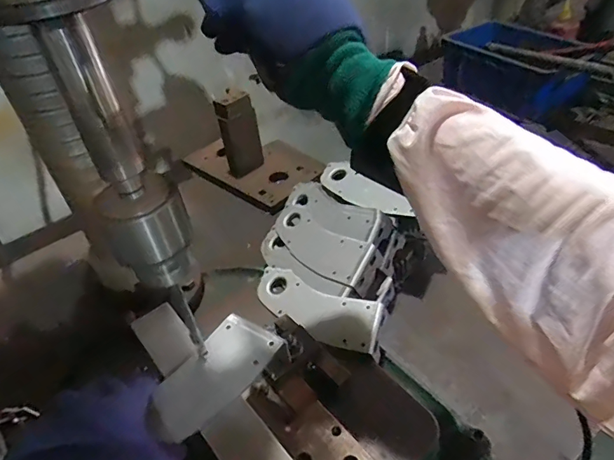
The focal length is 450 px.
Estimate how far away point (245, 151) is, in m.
0.819
